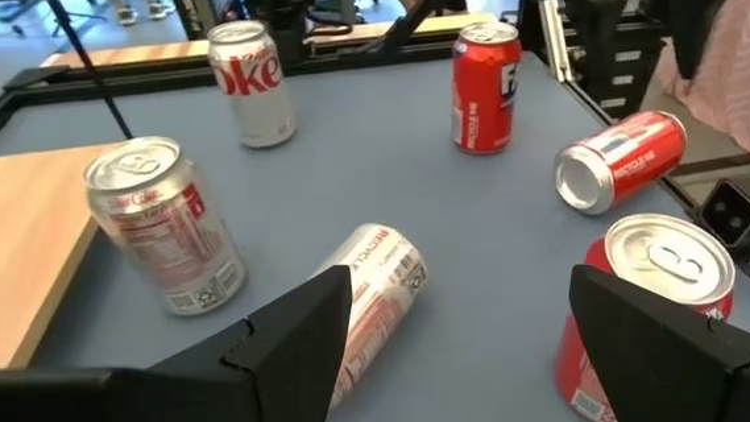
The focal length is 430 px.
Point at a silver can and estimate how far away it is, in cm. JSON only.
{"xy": [243, 48], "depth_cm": 40.5}
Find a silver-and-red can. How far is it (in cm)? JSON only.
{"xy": [156, 212], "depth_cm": 25.1}
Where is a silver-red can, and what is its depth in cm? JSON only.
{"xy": [621, 158], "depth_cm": 35.0}
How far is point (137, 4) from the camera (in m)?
3.199
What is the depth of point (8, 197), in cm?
35.0
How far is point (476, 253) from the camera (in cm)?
35.3
